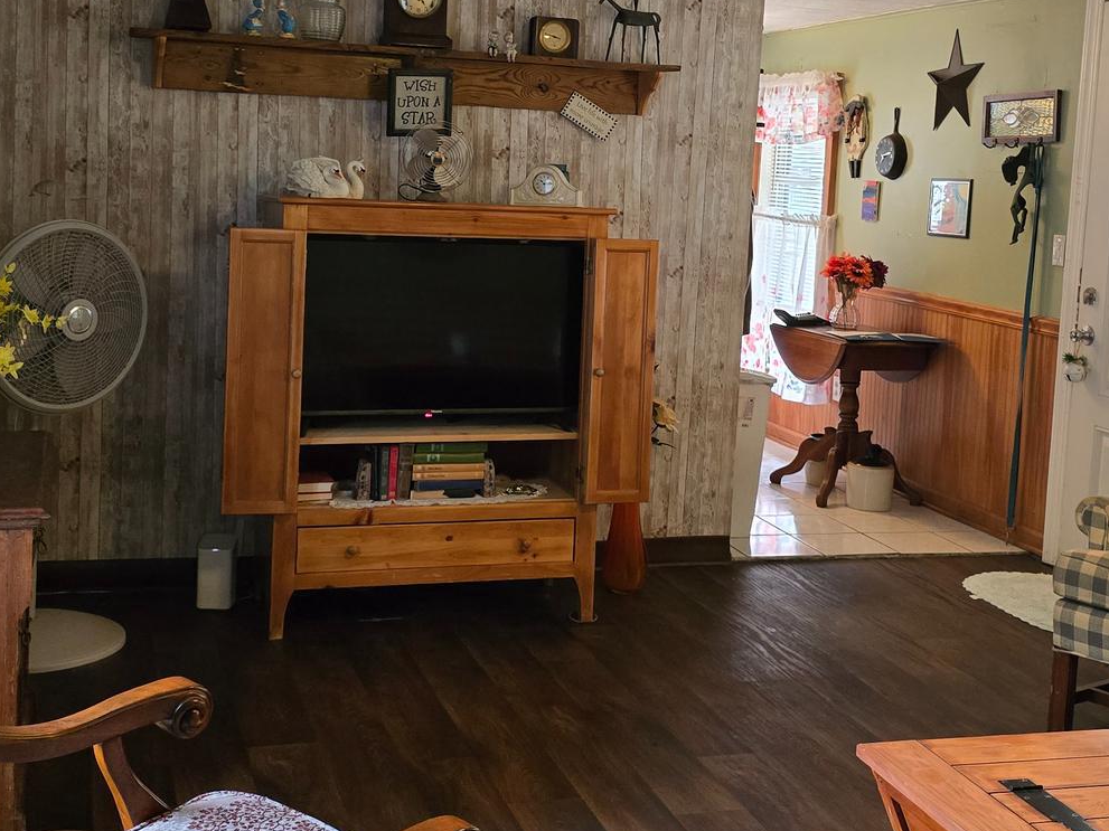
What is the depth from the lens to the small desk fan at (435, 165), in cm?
450.4
